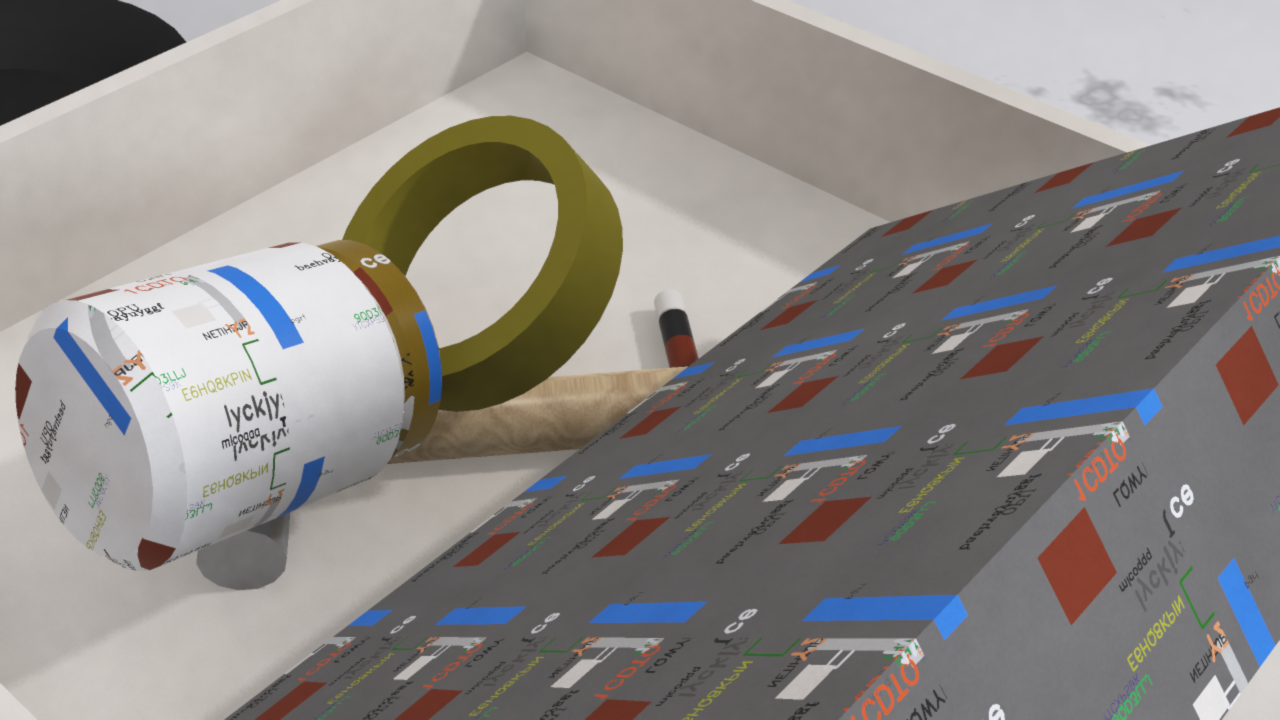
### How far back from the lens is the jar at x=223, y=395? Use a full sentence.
In camera coordinates, the jar at x=223, y=395 has a depth of 40.2 cm.

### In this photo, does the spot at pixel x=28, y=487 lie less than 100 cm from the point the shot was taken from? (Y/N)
Y

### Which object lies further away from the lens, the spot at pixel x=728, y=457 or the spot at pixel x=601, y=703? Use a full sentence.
Ranking the spot at pixel x=728, y=457 and the spot at pixel x=601, y=703 by depth, the farther comes out as the spot at pixel x=728, y=457.

